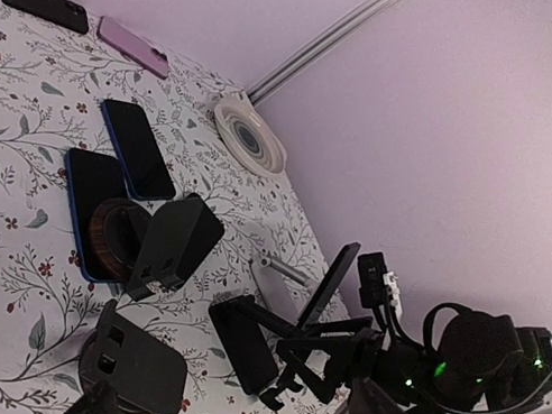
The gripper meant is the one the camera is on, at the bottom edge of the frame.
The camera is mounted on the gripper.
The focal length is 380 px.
Q: Sideways distance, fingertips to the blue-edged phone located at (95, 180)?
A: left: 5.7 inches
